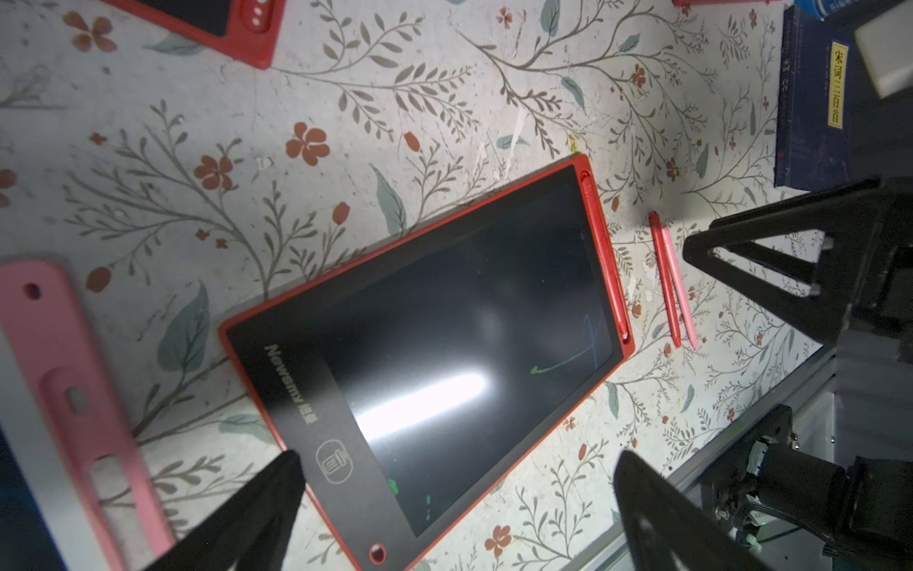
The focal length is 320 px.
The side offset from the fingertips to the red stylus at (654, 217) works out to 15 centimetres right.
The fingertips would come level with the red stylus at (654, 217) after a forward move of 18 centimetres.
